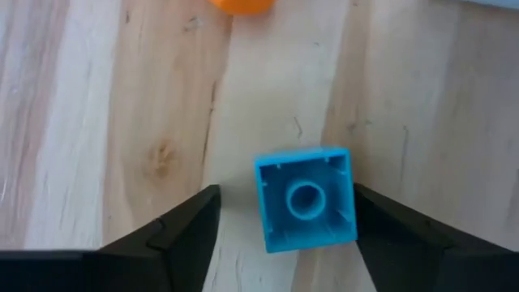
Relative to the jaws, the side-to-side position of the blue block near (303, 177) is 5 mm to the right.
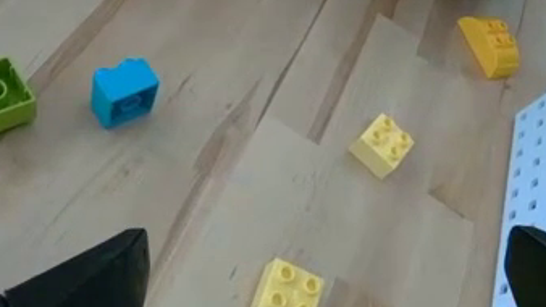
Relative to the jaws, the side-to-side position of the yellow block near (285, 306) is 10 mm to the left.
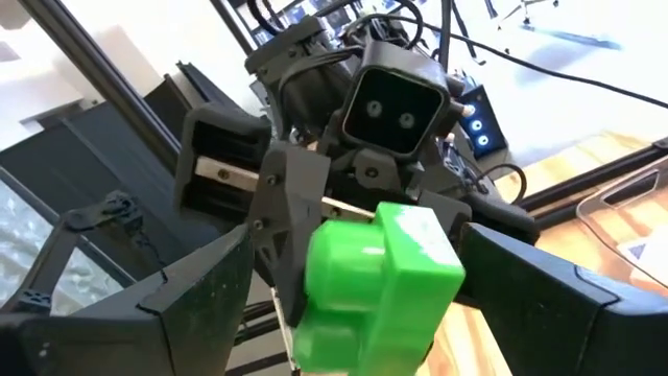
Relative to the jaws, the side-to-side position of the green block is 3 mm to the right.
